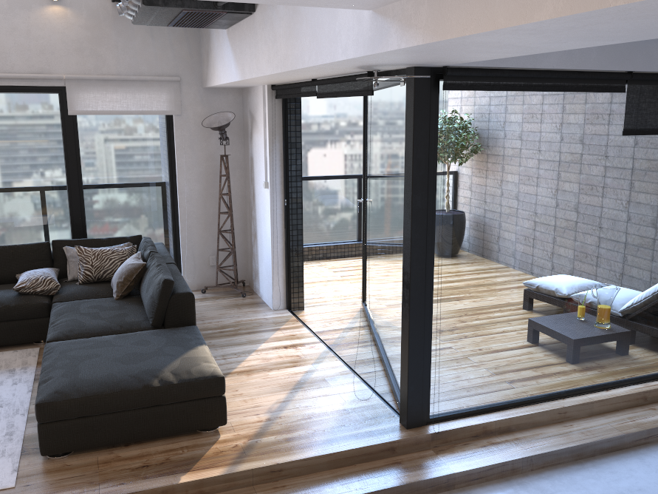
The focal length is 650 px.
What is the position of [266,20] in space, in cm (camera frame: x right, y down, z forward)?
(-39, -142, 414)

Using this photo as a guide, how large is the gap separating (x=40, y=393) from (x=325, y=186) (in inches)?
208

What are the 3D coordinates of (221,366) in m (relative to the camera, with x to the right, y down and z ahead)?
(-0.79, 0.87, 4.81)

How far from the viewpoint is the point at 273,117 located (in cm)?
583

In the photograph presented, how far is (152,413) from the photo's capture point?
365 centimetres

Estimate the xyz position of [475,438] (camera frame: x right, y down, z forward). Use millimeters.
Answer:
(882, 1146, 3892)

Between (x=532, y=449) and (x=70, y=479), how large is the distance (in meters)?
2.53

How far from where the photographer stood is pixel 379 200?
5034mm

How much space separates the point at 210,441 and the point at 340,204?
201 inches

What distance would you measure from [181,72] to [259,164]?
1227 millimetres

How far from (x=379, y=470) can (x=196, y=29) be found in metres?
4.65

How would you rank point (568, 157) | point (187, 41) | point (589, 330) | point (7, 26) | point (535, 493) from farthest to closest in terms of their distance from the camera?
point (187, 41), point (7, 26), point (589, 330), point (568, 157), point (535, 493)

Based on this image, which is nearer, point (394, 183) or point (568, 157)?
point (568, 157)

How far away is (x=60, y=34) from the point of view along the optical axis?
237 inches

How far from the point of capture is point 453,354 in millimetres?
3881

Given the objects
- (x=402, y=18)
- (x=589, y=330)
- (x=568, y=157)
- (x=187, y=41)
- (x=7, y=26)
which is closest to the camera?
(x=402, y=18)

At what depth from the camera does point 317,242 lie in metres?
8.46

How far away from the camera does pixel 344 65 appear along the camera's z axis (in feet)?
11.0

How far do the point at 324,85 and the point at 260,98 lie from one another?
154cm

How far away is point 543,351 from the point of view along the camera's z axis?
13.5 feet

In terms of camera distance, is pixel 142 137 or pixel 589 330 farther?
pixel 142 137

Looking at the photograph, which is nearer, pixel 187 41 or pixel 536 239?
pixel 536 239

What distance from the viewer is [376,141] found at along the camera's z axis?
5205 millimetres
